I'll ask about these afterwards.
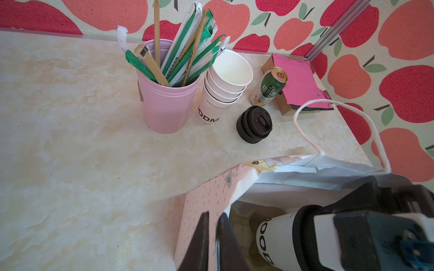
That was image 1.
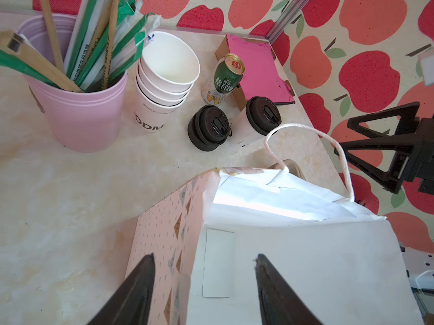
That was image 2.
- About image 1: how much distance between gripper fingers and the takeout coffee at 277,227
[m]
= 0.174
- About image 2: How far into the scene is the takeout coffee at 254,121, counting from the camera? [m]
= 0.387
